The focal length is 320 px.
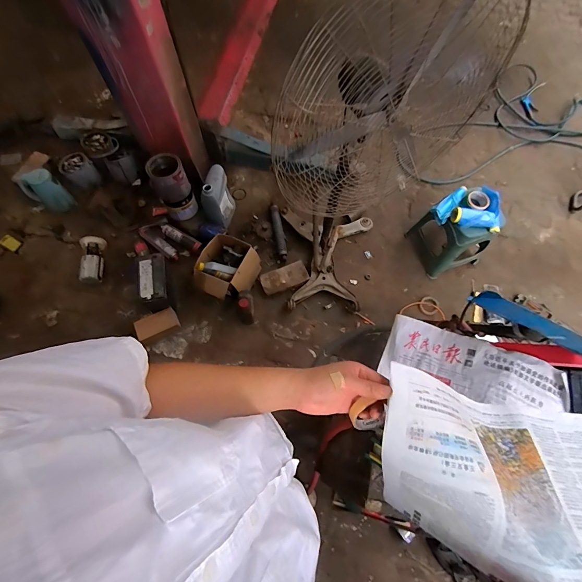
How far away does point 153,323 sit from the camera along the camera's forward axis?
148.6 cm

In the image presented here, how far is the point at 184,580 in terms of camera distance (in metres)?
0.193

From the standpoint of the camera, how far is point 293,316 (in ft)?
5.172

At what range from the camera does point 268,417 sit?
1.440ft

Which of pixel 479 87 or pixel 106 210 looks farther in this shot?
pixel 106 210

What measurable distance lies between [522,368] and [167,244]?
1626 mm

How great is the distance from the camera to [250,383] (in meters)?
0.417

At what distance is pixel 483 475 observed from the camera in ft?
1.222

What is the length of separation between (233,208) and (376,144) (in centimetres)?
102.6

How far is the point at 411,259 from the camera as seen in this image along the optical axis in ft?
5.618

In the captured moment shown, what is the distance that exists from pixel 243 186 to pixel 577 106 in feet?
7.161

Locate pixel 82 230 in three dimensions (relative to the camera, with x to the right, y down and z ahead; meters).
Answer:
(-1.144, -0.333, 1.732)

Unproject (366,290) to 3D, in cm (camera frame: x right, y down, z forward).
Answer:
(38.8, -0.1, 162.7)

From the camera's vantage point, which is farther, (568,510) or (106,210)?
(106,210)

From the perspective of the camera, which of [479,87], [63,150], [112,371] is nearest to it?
[112,371]

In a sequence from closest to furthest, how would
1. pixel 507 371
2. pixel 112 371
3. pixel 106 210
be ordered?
pixel 112 371 → pixel 507 371 → pixel 106 210

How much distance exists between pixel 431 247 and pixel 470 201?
0.376 meters

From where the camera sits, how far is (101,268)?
1.584 metres

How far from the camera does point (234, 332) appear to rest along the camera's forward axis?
1558mm

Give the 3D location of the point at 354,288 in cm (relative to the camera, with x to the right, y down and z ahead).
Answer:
(32.6, -1.2, 162.8)

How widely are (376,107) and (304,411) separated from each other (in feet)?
2.804

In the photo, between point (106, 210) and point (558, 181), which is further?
point (558, 181)

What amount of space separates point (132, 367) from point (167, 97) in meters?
1.373
